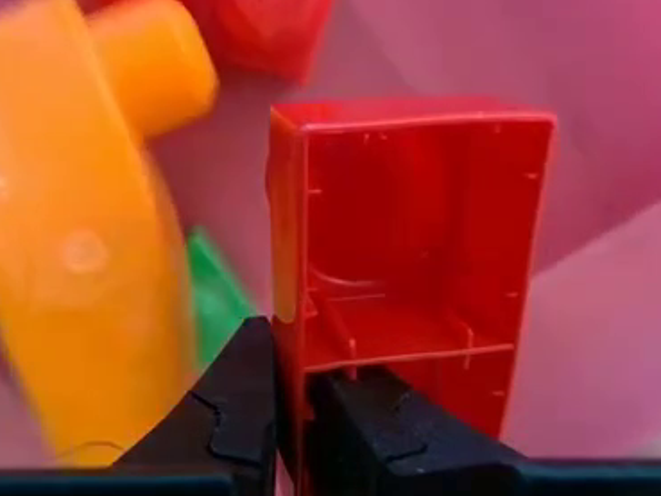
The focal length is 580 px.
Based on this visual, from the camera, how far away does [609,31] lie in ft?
0.613

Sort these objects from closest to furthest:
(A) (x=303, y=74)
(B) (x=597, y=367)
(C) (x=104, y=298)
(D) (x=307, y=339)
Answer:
1. (D) (x=307, y=339)
2. (C) (x=104, y=298)
3. (A) (x=303, y=74)
4. (B) (x=597, y=367)

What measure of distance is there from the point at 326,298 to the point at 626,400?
0.160 metres

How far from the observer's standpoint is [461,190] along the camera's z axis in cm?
9.8

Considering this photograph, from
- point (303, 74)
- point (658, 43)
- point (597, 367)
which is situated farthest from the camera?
point (597, 367)

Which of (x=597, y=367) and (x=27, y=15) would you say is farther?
(x=597, y=367)

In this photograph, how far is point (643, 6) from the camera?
0.613 feet

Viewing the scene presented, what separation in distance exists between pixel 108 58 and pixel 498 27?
0.117 metres

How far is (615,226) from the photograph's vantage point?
20.1 cm

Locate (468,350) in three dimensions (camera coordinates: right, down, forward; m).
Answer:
(0.019, 0.015, 0.088)

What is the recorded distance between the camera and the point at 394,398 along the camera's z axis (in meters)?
0.076

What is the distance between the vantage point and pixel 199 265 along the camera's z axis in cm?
15.9

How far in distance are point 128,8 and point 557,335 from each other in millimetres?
167

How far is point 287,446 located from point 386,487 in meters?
0.031

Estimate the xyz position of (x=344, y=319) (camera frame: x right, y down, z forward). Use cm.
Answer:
(0.2, 1.1, 9.5)

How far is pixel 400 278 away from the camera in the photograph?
0.105 m

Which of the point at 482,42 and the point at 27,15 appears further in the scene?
the point at 482,42

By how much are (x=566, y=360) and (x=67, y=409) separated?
163 mm

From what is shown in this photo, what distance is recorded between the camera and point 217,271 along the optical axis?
16.3 cm

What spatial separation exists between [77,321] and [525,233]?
0.283 ft

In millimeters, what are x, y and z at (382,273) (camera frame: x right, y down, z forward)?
(9, 4, 104)

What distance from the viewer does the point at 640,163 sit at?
7.80 inches
